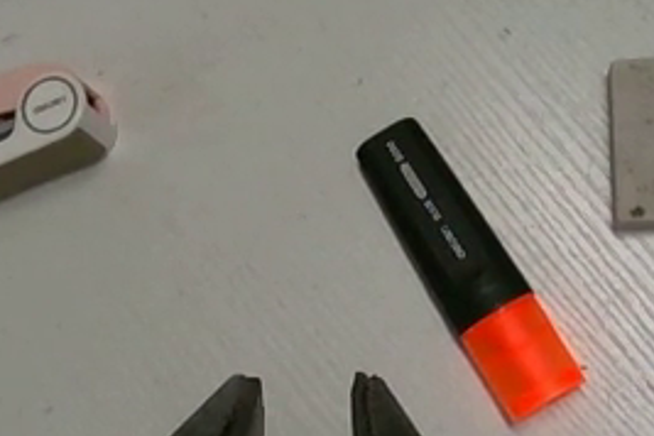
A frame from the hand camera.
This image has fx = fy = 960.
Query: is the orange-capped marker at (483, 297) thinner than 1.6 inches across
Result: Yes
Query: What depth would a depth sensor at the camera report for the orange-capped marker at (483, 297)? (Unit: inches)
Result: 11.8 inches
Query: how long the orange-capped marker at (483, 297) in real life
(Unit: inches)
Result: 4.1 inches
